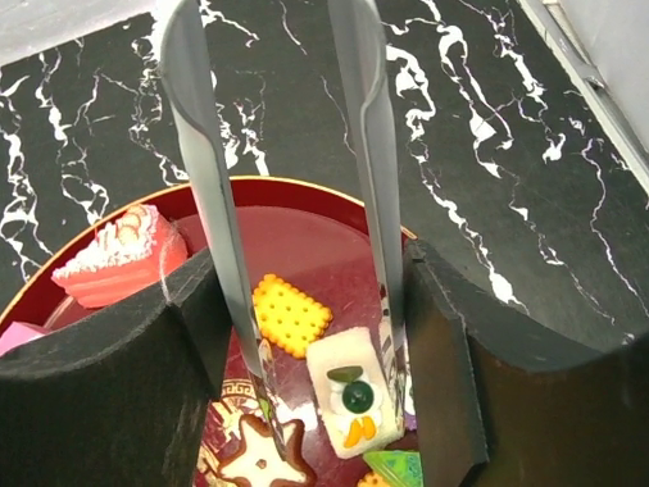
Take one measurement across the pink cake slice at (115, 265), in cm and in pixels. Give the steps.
Physical span ≈ 7.3 cm
Edge pixels: (73, 298), (170, 223)
Apparent span = √((170 - 73)² + (298 - 223)²) = 123 px
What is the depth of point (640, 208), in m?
0.340
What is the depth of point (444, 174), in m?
0.358
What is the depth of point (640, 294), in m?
0.320
